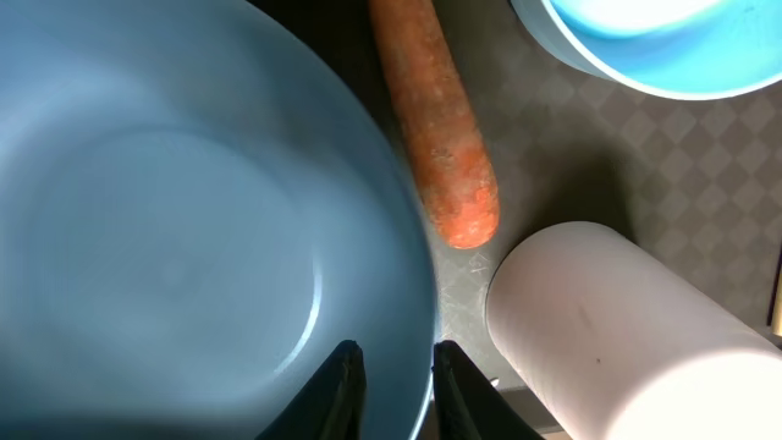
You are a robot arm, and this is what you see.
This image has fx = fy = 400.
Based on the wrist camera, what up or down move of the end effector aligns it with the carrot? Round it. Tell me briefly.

Looks like 0.04 metres up.

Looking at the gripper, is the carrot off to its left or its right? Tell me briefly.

Right, as far as I can tell.

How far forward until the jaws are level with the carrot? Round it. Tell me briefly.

Looks like 0.06 metres.

